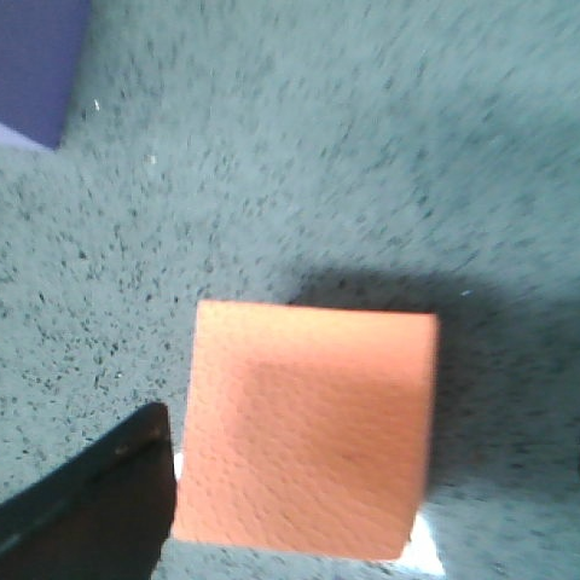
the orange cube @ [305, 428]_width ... 0.06 meters
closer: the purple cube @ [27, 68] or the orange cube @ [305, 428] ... the orange cube
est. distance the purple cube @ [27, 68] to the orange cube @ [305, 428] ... 0.16 meters
